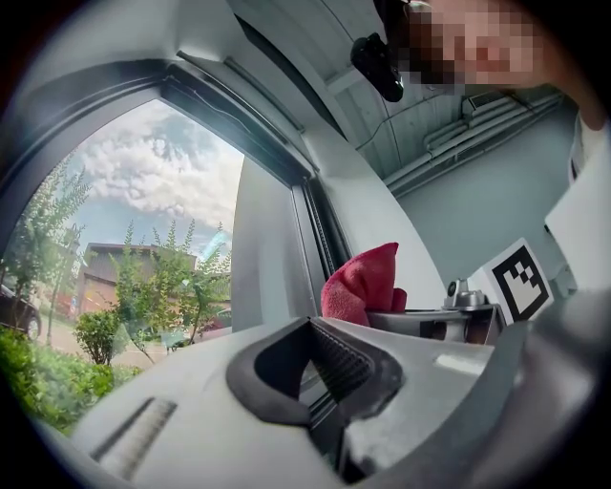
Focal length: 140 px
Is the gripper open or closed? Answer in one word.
Open
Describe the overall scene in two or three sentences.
A fisheye view from a gripper looks up beside a large window, with green shrubs, a building and a cloudy sky outside. A red cloth sits just beyond the gripper, near a black-and-white square marker. A person with a blurred face leans in at the top right, under a pale ceiling with pipes or rails along the wall.
Camera-to-point at (381, 276) range? No need to be exact.
13 cm
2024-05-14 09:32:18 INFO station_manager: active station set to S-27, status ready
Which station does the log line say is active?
S-27
From the camera, how far is the spot near (362, 284)? No need to be exact.
13 cm
depth from camera for the point at (221, 340)
No need to be exact.
7 cm
The point at (402, 171) is how far from the camera? No need to be exact.
141 cm
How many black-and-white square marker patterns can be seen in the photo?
One
